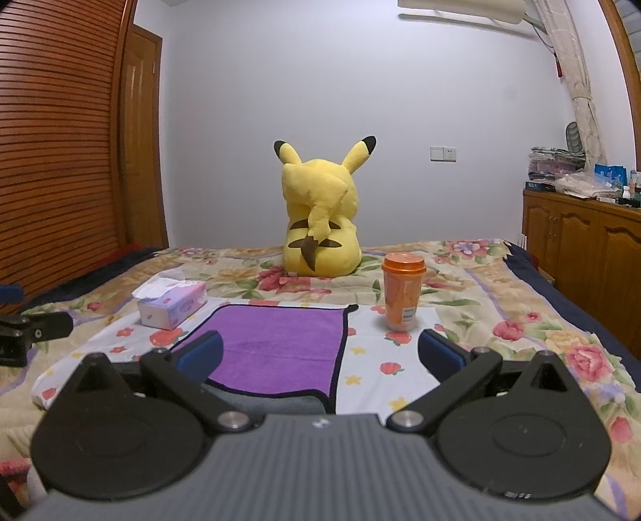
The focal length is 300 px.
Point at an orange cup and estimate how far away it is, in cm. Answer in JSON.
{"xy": [404, 270], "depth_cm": 49.6}
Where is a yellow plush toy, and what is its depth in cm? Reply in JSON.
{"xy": [319, 188], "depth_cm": 80.7}
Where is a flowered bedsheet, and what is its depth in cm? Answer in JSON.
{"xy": [481, 304], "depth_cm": 63.2}
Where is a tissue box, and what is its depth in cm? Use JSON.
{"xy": [165, 311], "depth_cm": 53.0}
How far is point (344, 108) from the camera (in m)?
1.660
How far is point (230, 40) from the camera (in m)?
1.583
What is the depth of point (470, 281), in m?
0.784
